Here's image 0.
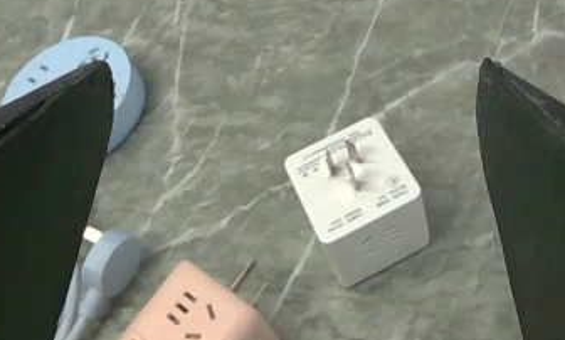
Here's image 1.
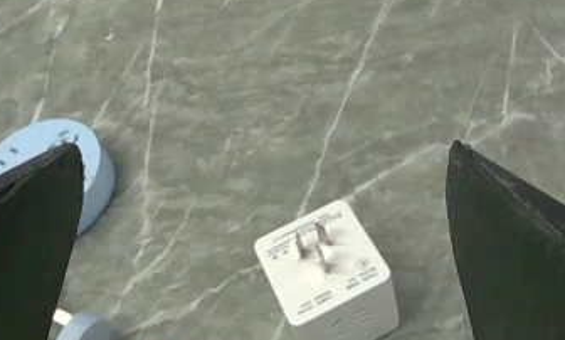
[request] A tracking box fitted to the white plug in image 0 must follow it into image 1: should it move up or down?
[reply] down
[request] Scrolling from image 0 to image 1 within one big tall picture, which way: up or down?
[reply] up
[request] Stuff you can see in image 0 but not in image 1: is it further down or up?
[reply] down
